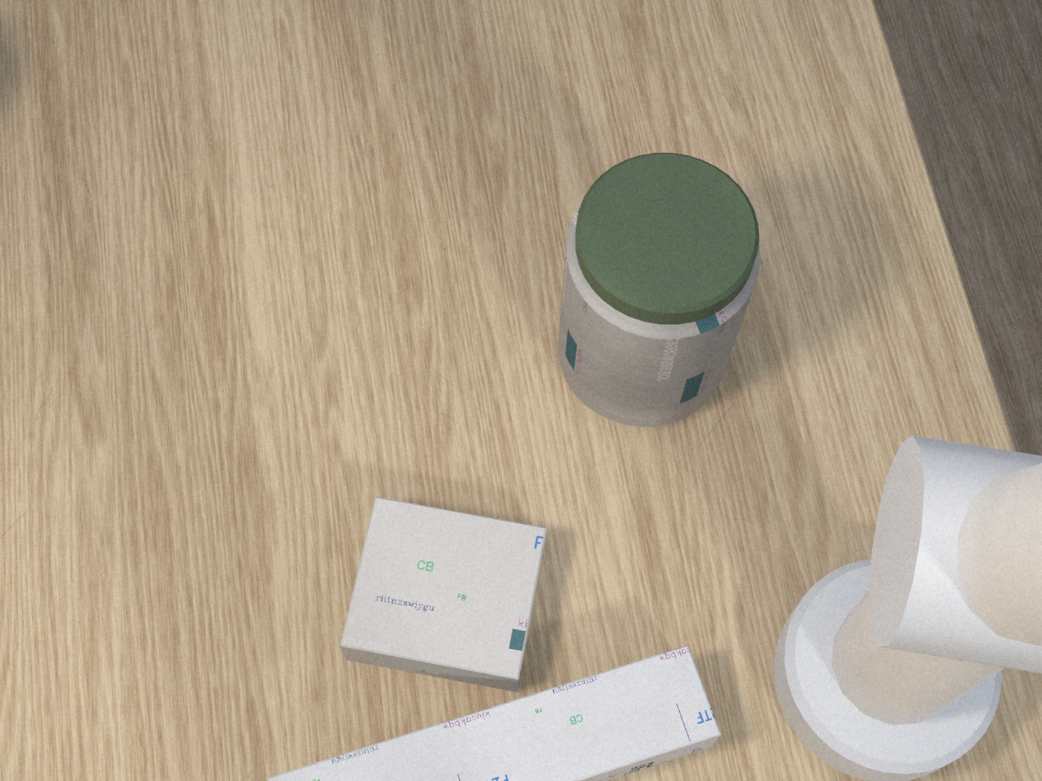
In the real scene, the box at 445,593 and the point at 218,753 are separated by 13 cm, point to point.
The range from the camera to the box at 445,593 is 66 cm.
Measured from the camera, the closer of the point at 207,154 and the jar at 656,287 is the jar at 656,287.
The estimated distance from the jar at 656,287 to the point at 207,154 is 30 cm.
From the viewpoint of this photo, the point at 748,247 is 62 cm away.
